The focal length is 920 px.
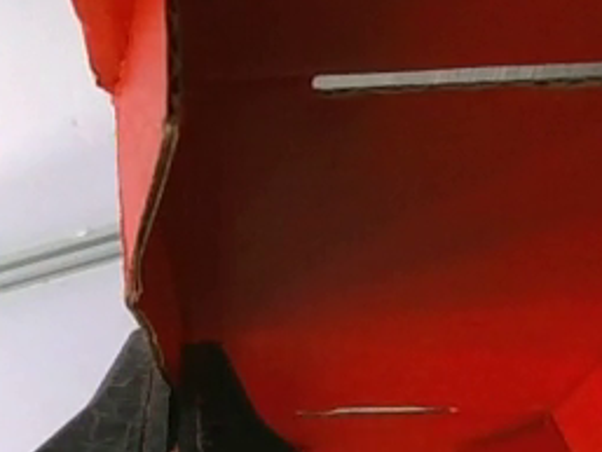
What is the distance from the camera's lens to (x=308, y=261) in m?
0.14

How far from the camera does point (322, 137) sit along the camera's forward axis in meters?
0.11

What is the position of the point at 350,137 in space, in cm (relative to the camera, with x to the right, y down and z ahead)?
(0.6, -1.1, 11.3)

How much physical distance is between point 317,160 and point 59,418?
85.1cm

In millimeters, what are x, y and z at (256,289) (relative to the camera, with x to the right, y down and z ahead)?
(-7, 10, 142)

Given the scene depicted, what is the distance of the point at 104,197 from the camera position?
905 millimetres

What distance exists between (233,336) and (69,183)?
2.424 ft

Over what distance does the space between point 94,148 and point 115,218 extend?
135 mm

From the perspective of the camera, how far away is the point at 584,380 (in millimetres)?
182

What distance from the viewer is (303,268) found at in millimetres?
138

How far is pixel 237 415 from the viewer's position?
10.6 centimetres

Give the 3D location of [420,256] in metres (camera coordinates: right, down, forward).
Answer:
(0.017, 0.005, 0.138)

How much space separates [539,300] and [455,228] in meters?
0.03

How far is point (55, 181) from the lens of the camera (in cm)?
84.9

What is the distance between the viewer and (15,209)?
34.24 inches

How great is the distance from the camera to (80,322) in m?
0.95

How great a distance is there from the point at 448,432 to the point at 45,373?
787 mm
